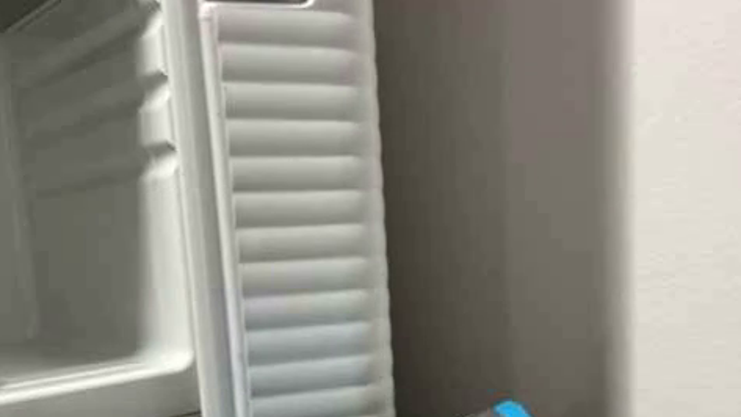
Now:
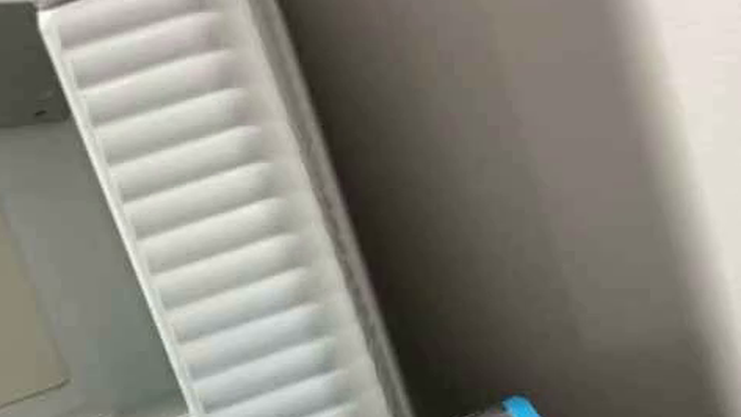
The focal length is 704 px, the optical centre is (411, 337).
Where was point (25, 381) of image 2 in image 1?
out of view
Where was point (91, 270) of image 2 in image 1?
out of view
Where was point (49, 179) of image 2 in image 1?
out of view
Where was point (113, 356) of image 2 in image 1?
out of view
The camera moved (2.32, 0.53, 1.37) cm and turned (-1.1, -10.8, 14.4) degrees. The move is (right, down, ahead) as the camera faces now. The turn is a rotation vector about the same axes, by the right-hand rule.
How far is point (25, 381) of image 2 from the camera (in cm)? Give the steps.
Match in image 1: out of view, so can't triangulate
Estimated depth ≈ 60.9 cm
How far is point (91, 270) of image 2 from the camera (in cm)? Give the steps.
Match in image 1: out of view, so can't triangulate
Estimated depth ≈ 62.4 cm
